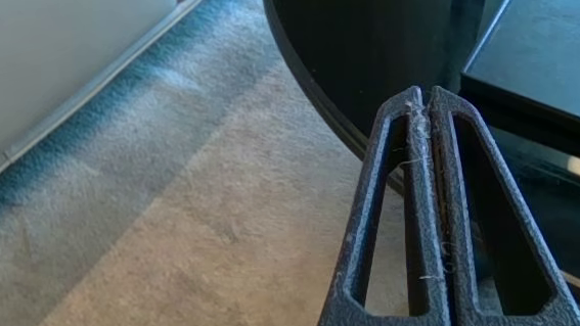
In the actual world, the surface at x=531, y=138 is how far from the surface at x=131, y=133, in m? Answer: Approx. 0.77 meters
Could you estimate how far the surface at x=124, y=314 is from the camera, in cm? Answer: Approx. 91 centimeters
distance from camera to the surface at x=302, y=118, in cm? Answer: Approx. 114 centimeters
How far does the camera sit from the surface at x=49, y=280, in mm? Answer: Approx. 951 millimeters
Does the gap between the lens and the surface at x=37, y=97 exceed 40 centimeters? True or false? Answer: True
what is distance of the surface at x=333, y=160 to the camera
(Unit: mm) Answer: Approx. 1078 millimeters
